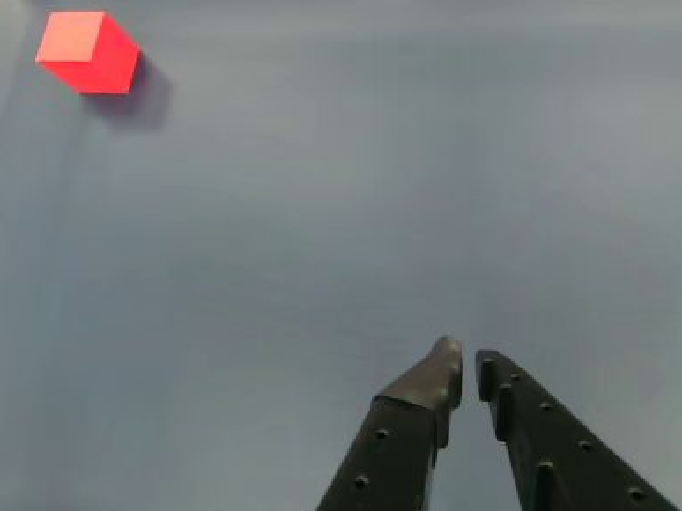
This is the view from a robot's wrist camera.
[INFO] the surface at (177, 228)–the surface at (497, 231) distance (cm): 16.3
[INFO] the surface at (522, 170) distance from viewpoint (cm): 20.3
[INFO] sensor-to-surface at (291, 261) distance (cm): 21.9
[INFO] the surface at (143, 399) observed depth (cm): 22.1
